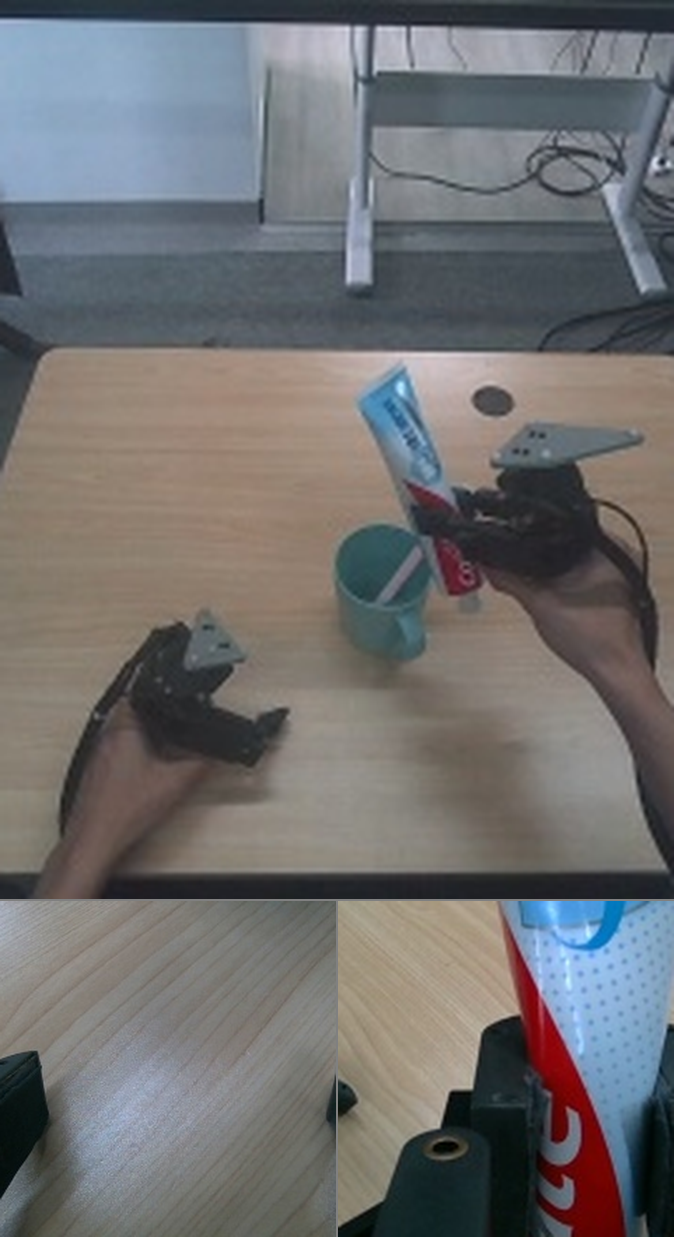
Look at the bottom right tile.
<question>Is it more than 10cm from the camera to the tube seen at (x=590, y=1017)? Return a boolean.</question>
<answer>False</answer>
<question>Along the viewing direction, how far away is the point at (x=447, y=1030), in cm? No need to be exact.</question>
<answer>37cm.</answer>
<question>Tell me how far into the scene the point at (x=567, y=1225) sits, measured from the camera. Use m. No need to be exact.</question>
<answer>0.08m.</answer>
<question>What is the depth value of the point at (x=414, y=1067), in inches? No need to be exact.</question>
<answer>14in.</answer>
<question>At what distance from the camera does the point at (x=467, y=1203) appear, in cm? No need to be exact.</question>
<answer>6cm.</answer>
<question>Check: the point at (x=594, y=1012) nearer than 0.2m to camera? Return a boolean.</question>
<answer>True</answer>
